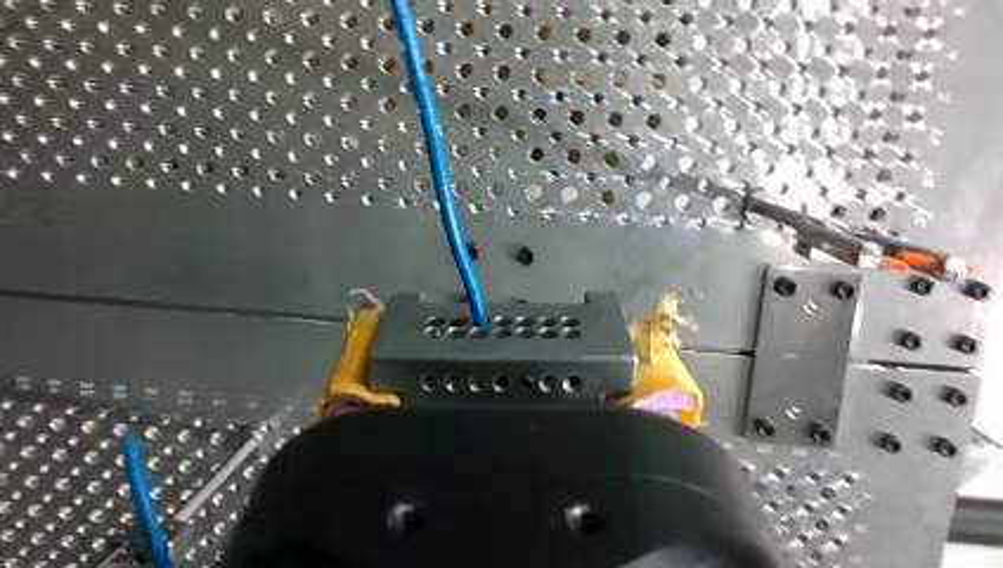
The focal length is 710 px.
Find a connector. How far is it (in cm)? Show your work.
Position in the image: (495, 370)
Endpoints: (372, 350), (632, 347)
Size in pixels = √((632 − 372)² + (350 − 347)²) = 260 px
Physical size ≈ 4.3 cm
Distance from the camera = focal length × physical size / size in pixels = 710 × 4.3 / 260 = 11.7 cm
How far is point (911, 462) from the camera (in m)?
0.403
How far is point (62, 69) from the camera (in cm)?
38.2
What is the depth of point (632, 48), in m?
0.362
